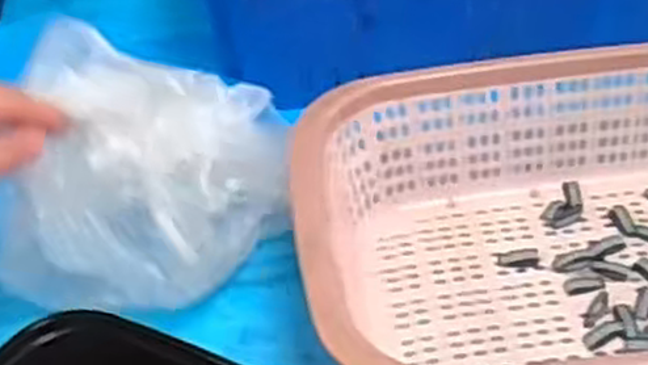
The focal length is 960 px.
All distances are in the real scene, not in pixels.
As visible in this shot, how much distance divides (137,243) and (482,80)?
0.266 m

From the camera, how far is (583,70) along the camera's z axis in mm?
691

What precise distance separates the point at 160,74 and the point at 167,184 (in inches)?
2.72

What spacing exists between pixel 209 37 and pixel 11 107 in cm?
32.9

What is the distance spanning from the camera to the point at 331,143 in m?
0.659

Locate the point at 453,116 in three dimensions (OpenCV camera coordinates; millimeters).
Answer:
(94, -48, 697)

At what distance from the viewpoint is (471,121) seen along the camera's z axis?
700 mm

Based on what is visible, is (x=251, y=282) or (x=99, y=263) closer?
(x=99, y=263)

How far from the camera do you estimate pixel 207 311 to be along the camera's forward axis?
657 millimetres

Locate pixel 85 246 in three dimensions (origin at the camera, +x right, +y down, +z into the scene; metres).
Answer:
(-0.140, 0.037, 0.595)

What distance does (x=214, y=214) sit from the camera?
626 millimetres

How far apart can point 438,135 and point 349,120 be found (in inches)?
2.92

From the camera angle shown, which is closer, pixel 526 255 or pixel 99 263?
pixel 99 263

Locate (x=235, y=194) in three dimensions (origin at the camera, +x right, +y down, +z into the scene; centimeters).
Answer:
(-5.8, 0.8, 65.4)

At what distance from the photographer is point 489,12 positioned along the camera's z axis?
2.572ft

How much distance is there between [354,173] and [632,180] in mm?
217

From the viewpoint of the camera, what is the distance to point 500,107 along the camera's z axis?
27.39 inches

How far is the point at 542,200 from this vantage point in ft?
2.366

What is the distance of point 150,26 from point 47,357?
1.339 ft

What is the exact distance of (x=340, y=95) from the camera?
0.661m
